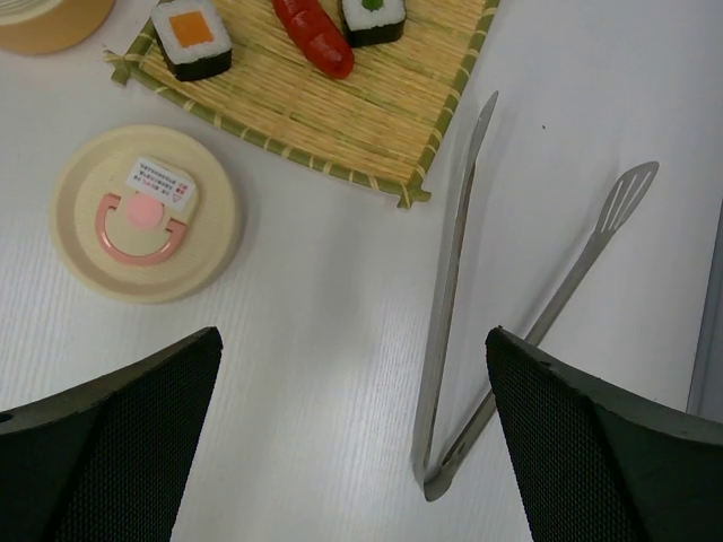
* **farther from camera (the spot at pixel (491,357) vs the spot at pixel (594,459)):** The spot at pixel (491,357)
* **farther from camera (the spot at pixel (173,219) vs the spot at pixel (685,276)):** The spot at pixel (685,276)
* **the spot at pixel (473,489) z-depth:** 30.8 centimetres
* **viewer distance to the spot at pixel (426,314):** 31.0 centimetres
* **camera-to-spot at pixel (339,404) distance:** 30.2 centimetres
